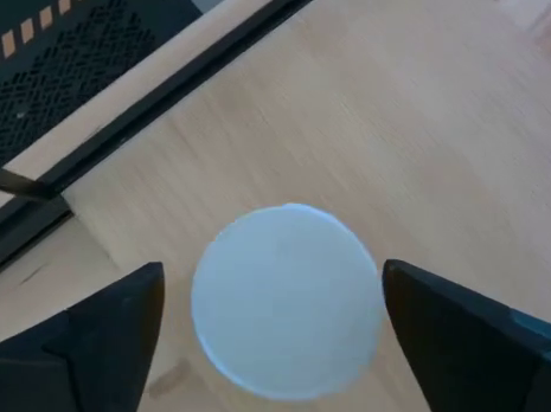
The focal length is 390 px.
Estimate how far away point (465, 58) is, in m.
0.162
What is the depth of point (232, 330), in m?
0.090
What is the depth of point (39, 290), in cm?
20.0
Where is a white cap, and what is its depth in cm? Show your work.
Pixel: (284, 300)
Edge pixels: (191, 302), (383, 302)
Size in the image = 383 - 191 = 192 px
Actual size ≈ 4.5 cm
Distance = focal length × actual size / size in the image = 390 × 4.5 / 192 = 9.1 cm
